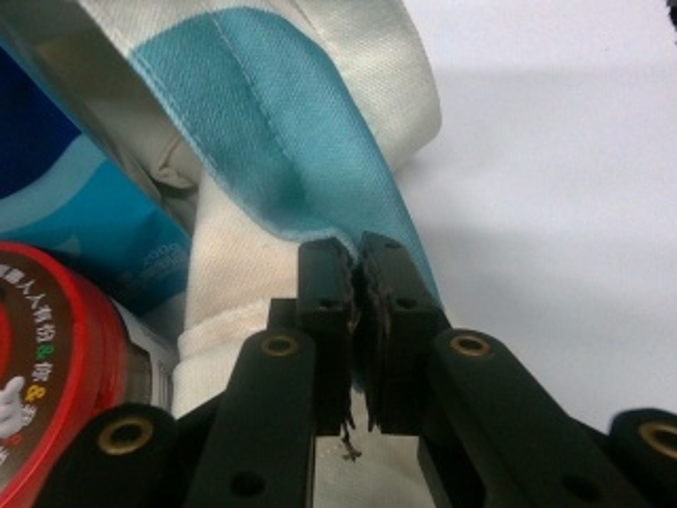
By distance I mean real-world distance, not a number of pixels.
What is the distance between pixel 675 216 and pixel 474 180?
67mm

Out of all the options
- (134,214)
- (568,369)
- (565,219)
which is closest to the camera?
(134,214)

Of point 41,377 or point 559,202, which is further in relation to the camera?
point 559,202

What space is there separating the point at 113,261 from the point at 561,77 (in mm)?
193

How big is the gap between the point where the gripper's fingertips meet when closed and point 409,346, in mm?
39

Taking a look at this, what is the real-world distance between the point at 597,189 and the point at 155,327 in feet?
0.555

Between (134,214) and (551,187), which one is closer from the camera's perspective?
(134,214)

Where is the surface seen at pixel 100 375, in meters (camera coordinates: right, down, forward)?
(-0.048, 0.025, 0.089)

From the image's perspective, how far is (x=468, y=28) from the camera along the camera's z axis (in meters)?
0.223

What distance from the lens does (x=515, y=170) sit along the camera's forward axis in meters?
0.184

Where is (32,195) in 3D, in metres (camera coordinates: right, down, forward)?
(-0.069, -0.013, 0.099)

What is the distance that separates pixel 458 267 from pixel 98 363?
0.121m

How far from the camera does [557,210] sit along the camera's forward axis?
0.174 meters

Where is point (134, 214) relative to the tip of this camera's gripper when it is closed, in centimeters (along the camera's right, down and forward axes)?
(-5.5, -1.7, 0.8)

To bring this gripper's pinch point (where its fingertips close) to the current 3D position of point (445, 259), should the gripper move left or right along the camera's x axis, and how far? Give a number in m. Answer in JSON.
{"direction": "right", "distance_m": 0.038}

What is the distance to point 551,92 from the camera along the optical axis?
0.200 meters

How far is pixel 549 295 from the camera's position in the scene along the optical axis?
0.523 feet

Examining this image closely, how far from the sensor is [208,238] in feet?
0.328

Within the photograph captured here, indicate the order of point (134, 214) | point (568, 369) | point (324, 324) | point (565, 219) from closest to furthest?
point (324, 324), point (134, 214), point (568, 369), point (565, 219)

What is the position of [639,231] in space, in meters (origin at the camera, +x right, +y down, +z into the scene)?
(0.104, -0.008, 0.166)

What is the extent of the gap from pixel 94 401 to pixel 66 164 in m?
0.052

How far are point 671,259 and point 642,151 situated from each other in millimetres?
46

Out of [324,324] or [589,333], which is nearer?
[324,324]

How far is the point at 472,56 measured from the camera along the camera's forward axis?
21.5 cm

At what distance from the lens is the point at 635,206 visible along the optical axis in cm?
17.1

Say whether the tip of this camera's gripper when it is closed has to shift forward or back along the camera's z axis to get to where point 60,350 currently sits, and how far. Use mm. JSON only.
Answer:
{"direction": "back", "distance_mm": 27}

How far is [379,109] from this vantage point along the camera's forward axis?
12.9 cm
